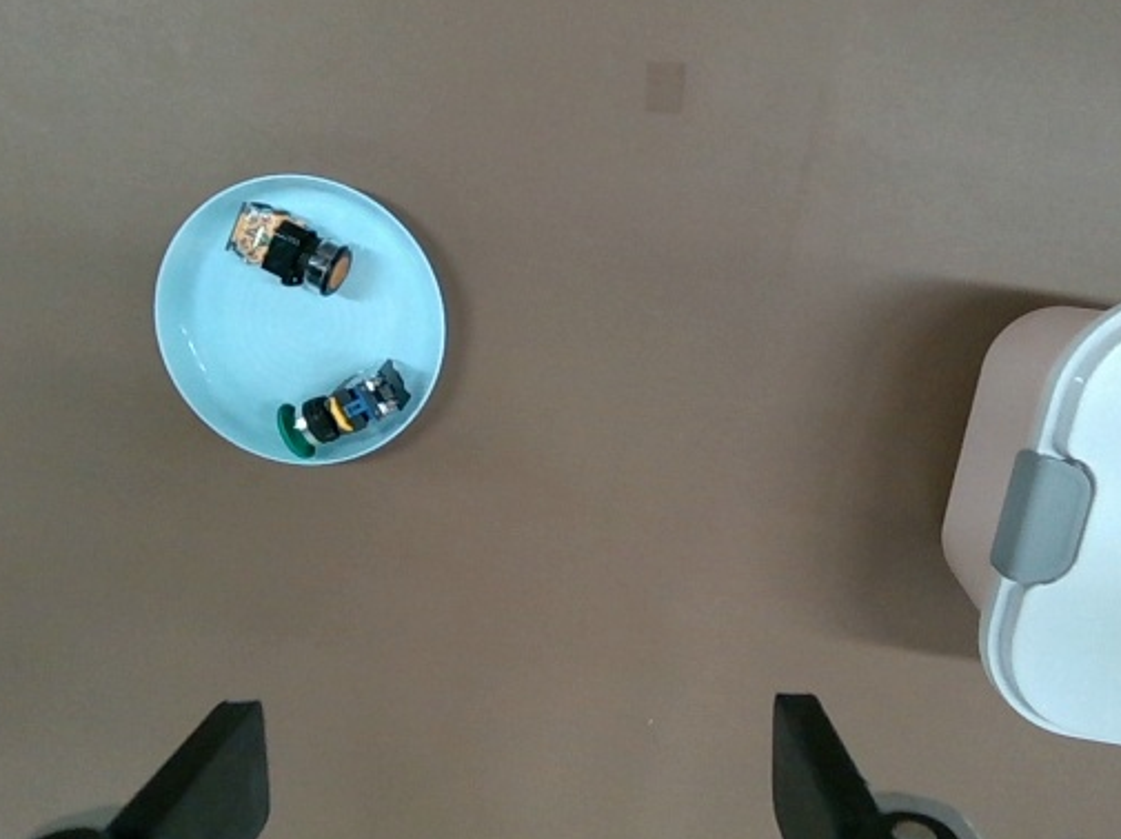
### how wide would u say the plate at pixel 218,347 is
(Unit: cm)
About 18.6 centimetres.

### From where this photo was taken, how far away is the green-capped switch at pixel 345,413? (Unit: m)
Looks like 0.532 metres.

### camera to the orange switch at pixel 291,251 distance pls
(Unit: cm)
51.6 centimetres, roughly.

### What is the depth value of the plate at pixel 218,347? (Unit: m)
I'd estimate 0.559 metres.

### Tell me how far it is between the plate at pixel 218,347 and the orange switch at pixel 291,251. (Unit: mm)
approx 94 millimetres

